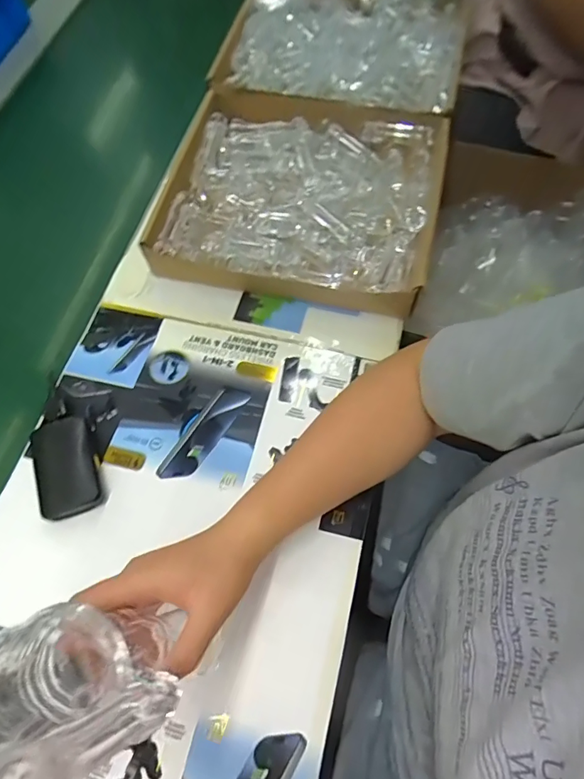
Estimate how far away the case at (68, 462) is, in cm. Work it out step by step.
Edges: (55, 419), (76, 515)
Real span ≈ 9.3 cm
Apparent span = √((76 − 55)² + (515 − 419)²) = 98 px
Focal length ≈ 470 px
Depth = focal length × real span ÷ apparent span = 470 × 9.3 ÷ 98 = 44.6 cm
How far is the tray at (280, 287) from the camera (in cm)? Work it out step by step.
Edges: (168, 175), (436, 223)
Real span ≈ 32.5 cm
Apparent span = √((436 − 168)² + (223 − 175)²) = 272 px
Depth = focal length × real span ÷ apparent span = 470 × 32.5 ÷ 272 = 56.2 cm
